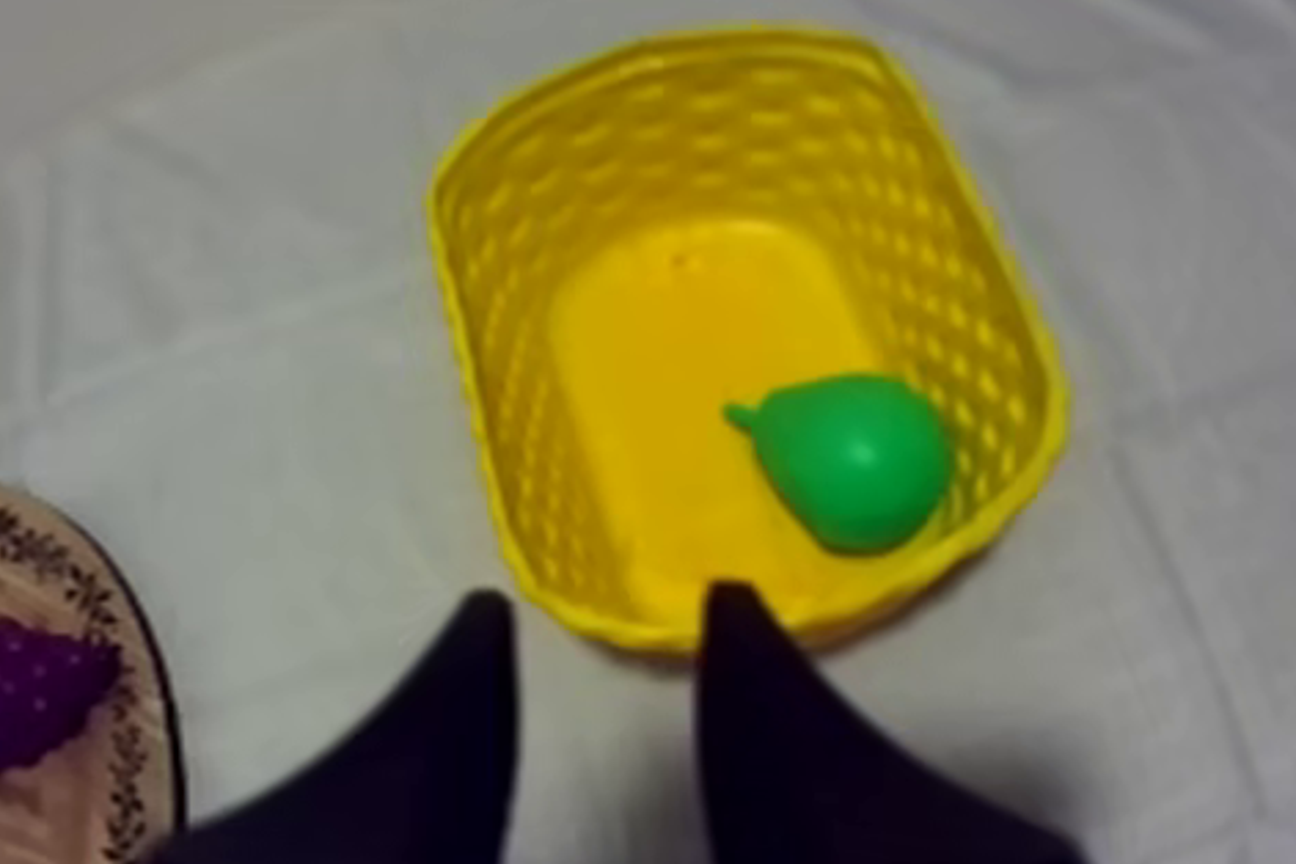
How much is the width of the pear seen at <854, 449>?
6.2 cm

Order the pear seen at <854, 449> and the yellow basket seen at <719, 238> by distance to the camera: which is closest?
the pear

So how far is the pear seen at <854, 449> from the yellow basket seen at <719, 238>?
13.5 cm

